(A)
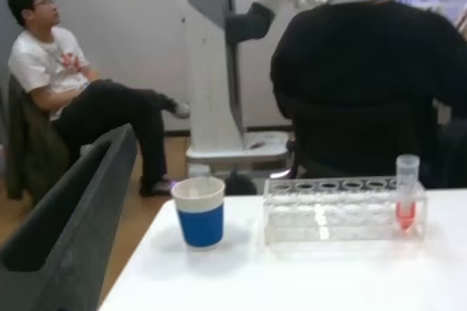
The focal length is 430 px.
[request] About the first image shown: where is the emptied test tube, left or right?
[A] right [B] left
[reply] A
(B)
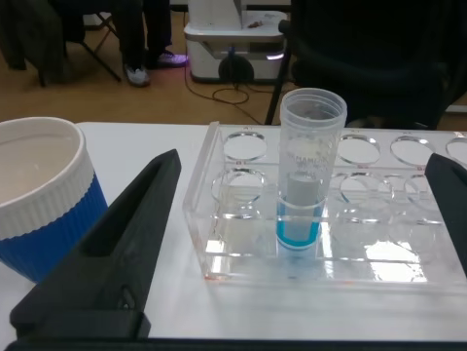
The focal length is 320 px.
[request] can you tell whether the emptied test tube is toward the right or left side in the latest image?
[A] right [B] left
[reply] A
